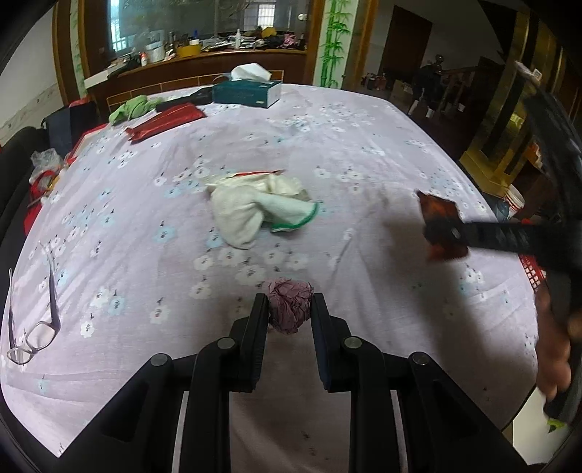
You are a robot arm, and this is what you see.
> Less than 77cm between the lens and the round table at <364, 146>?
Yes
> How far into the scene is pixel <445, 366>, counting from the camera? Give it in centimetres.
Approximately 15.6cm
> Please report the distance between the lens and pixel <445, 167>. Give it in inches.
Approximately 14.9in
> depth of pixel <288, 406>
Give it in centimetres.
Approximately 13.7cm
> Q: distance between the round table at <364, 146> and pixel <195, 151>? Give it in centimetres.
Approximately 29.8cm
